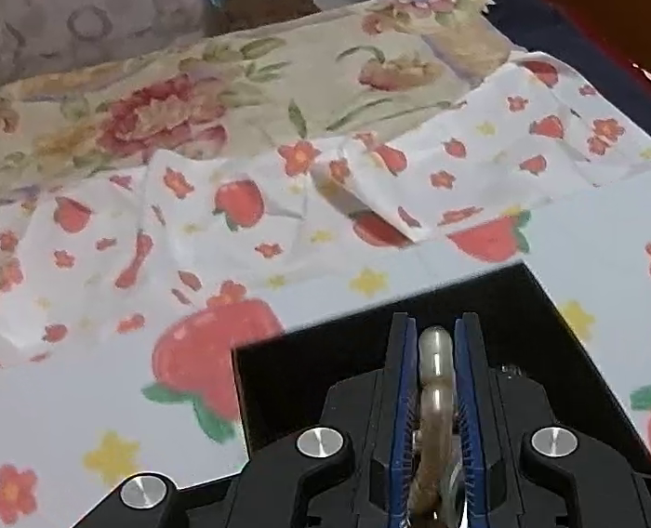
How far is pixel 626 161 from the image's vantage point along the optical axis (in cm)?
72.9

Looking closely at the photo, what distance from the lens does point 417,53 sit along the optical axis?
3.530 feet

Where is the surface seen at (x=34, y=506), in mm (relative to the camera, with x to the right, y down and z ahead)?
(-153, 126, 248)

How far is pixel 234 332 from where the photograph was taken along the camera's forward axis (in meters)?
0.306

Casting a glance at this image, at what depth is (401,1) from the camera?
4.065ft

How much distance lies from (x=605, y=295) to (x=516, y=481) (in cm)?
23.6

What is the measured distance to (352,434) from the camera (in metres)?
0.092

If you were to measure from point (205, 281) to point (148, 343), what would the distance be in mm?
395

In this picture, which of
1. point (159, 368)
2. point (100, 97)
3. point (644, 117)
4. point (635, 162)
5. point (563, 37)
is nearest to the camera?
point (159, 368)

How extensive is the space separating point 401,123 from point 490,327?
0.698 meters

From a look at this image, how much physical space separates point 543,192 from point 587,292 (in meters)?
0.365

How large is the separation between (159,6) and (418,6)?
3.448 feet

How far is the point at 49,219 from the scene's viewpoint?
78.1 centimetres

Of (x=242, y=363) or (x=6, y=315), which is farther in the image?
(x=6, y=315)

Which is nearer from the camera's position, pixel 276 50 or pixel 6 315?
pixel 6 315

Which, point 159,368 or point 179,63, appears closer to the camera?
point 159,368

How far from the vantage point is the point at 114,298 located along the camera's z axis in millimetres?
656

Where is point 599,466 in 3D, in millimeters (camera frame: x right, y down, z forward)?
(37, 30, 71)

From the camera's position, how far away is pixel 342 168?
2.309 feet

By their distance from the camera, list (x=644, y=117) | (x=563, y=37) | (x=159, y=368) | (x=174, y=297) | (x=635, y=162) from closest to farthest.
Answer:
1. (x=159, y=368)
2. (x=174, y=297)
3. (x=635, y=162)
4. (x=644, y=117)
5. (x=563, y=37)

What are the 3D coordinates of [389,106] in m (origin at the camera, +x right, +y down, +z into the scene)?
(0.107, -0.271, 0.958)

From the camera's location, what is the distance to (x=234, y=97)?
3.449 feet

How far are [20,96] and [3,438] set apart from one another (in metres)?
1.097
